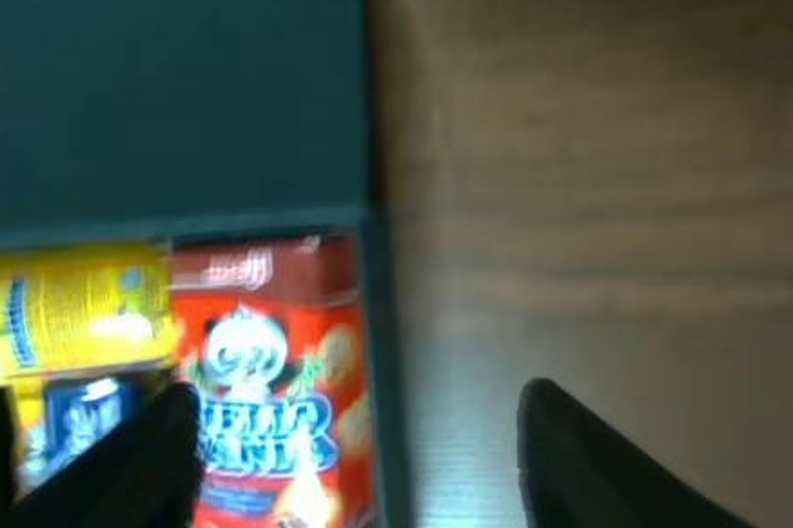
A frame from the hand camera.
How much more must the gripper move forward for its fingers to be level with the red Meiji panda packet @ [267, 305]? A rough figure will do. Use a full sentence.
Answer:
Only counting the approach direction, the red Meiji panda packet @ [267, 305] is forward of the fingertip plane by 10 cm.
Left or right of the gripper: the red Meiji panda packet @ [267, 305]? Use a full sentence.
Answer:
Horizontally, the red Meiji panda packet @ [267, 305] is offset from the gripper to the left.
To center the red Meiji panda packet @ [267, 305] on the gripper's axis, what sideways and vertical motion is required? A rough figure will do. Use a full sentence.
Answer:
The alignment correction needed for the red Meiji panda packet @ [267, 305] in the gripper's own frame is 3 cm to the left and 4 cm down.
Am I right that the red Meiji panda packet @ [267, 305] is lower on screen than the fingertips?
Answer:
No.
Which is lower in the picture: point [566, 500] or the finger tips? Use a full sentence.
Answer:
Point [566, 500] is lower in the picture.
